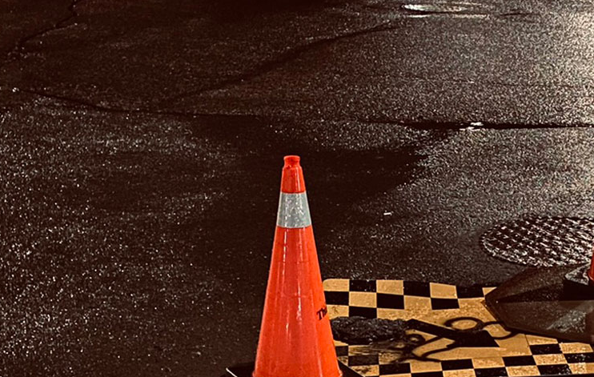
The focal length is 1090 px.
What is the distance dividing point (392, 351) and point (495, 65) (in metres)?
5.36

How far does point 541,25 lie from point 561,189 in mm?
5333

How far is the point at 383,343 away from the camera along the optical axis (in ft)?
14.5

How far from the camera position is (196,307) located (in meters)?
4.75

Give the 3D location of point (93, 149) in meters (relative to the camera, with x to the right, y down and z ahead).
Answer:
(-1.30, -0.25, 7.06)

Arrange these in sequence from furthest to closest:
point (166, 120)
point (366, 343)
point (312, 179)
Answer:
point (166, 120), point (312, 179), point (366, 343)

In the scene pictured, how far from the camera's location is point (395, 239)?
547 cm

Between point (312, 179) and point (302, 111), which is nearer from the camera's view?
point (312, 179)

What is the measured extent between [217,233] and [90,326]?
115 cm

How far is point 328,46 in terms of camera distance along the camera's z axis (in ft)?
33.1

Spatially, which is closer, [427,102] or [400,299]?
[400,299]

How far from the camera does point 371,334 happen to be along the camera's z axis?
4489 mm

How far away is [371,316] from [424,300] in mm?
279

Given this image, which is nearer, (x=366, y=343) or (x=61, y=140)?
(x=366, y=343)

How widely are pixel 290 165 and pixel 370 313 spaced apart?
924mm

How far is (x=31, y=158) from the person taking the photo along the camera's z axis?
6.87m

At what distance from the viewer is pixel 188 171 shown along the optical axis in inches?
259

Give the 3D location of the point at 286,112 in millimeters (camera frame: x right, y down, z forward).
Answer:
(-71, -548, 7843)

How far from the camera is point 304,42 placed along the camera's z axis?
10275mm

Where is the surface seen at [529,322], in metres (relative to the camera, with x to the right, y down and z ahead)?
(0.98, 0.57, 4.56)

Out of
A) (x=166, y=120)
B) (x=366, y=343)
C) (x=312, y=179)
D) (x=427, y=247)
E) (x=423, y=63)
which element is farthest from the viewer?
(x=423, y=63)

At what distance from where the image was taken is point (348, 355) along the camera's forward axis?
431cm

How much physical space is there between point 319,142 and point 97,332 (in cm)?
289
